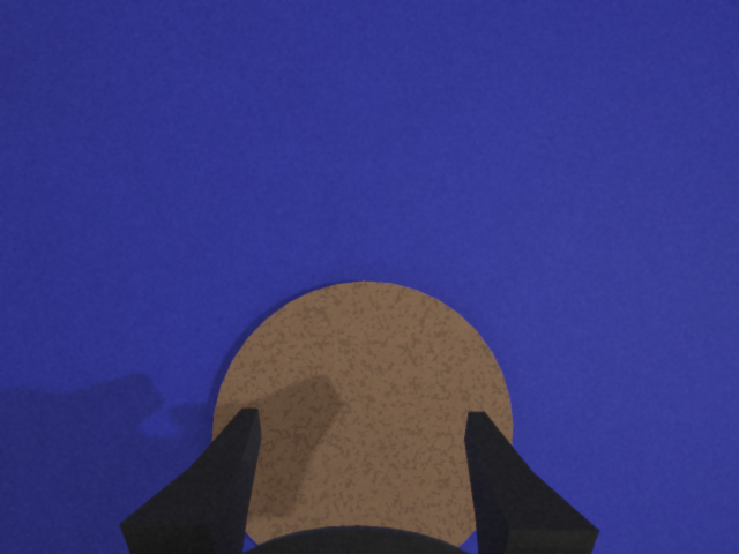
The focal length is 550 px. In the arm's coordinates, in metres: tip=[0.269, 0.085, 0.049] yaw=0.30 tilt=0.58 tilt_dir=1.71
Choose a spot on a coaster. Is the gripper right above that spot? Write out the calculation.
Coaster: at (364, 412)
Going straight down, the gripper lands at: (351, 393)
Offset right in the image ≈ 0.004 m
Offset up in the image ≈ -0.007 m
Image right, in the arm's axes = (cos(yaw), sin(yaw)) = (cos(0.30), sin(0.30)) = (0.955, 0.296)
Image up, in the arm's axes = (-sin(yaw), cos(yaw)) = (-0.296, 0.955)
Move = offset right × image right + offset up × image up = 0.004 × (0.955, 0.296) + (-0.007) × (-0.296, 0.955) = (0.006, -0.006) m
Goal = tip + move = (0.269, 0.085) + (0.006, -0.006) = (0.275, 0.079) m
Length of the move = √(0.006² + (-0.006)²) = 0.008 m
Lined up (within 0.02 m)? 0.008 < 0.02, so yes
